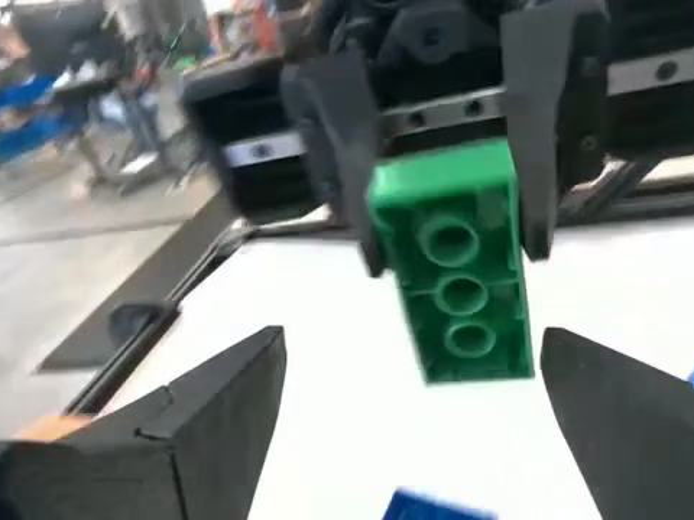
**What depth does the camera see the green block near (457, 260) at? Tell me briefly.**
Around 4.4 inches.

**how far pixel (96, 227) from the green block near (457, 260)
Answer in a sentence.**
My estimate is 165.7 inches.

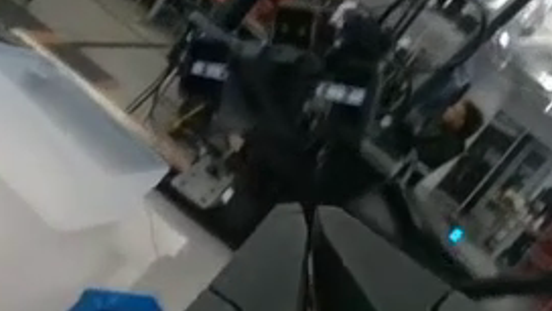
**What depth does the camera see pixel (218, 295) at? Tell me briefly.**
Around 2.9 inches.

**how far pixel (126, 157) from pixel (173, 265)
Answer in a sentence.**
My estimate is 5.6 inches.

